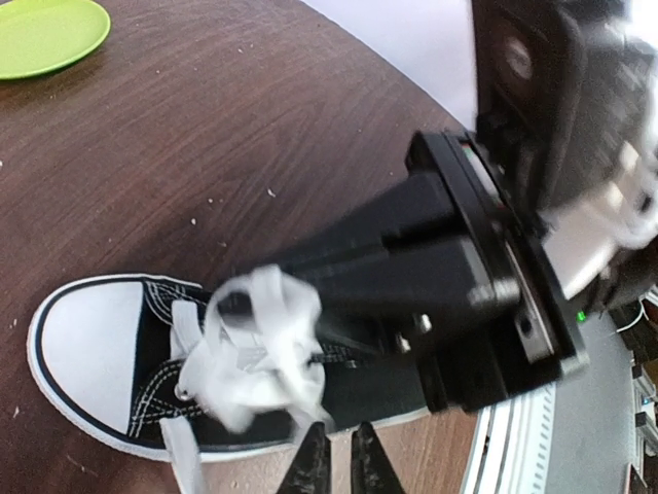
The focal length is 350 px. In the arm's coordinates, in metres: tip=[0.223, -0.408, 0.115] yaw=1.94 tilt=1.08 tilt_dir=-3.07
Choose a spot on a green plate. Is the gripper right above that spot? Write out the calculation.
Green plate: pixel (76, 23)
Going straight down, the gripper lands at: (263, 442)
Gap right in the image ≈ -0.248 m
Gap up in the image ≈ 0.298 m
Image right, in the arm's axes = (cos(yaw), sin(yaw)) = (cos(1.94), sin(1.94)) = (-0.361, 0.933)
Image up, in the arm's axes = (-sin(yaw), cos(yaw)) = (-0.933, -0.361)
Move = gap right × image right + gap up × image up = -0.248 × (-0.361, 0.933) + 0.298 × (-0.933, -0.361) = (-0.189, -0.339) m
New position = tip + move = (0.223, -0.408) + (-0.189, -0.339) = (0.034, -0.747) m
Length of the move = √((-0.189)² + (-0.339)²) = 0.388 m
Lined up (within 0.02 m)? 0.388 ≥ 0.02, so no
